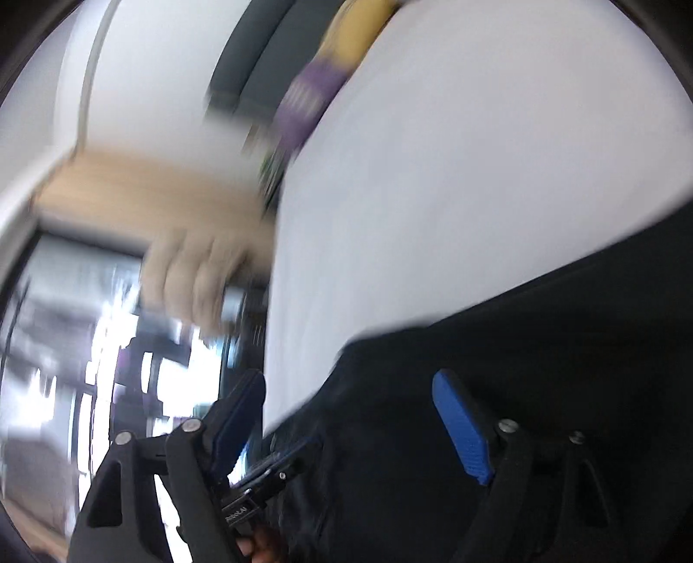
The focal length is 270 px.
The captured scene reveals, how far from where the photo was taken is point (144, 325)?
6.691 feet

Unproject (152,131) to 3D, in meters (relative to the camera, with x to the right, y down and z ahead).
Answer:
(-1.434, -1.248, 1.281)

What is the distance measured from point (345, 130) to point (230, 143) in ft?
5.159

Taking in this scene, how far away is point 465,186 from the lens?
180 millimetres

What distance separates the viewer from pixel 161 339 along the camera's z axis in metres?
2.093

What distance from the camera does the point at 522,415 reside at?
0.093 m

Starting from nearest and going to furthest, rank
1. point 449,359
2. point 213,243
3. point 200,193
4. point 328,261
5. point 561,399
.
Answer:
point 561,399 < point 449,359 < point 328,261 < point 213,243 < point 200,193

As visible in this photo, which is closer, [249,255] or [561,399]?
[561,399]

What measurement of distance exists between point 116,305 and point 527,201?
2.837 meters

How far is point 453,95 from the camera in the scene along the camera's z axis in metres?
0.210

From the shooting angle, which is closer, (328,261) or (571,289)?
(571,289)

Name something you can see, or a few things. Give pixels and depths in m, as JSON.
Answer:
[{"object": "bed", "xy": [433, 188], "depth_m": 0.215}]

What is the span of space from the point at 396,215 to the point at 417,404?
0.182m

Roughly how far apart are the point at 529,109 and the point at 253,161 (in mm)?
2037

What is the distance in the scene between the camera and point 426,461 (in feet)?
0.446

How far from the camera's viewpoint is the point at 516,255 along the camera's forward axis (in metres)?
0.134

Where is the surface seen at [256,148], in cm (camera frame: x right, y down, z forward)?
(-66.2, -110.8, 165.4)

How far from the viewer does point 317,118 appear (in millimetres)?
828
